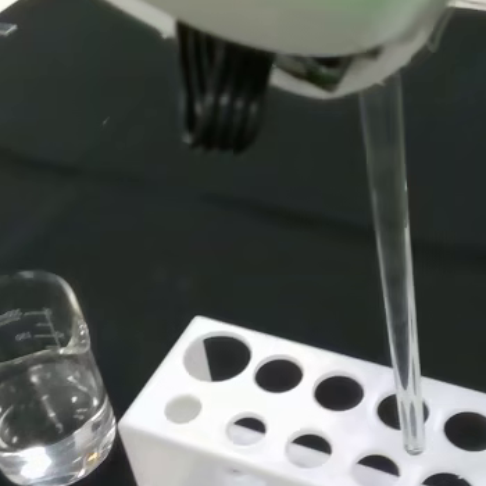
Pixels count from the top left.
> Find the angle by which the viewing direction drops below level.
Around 39 degrees
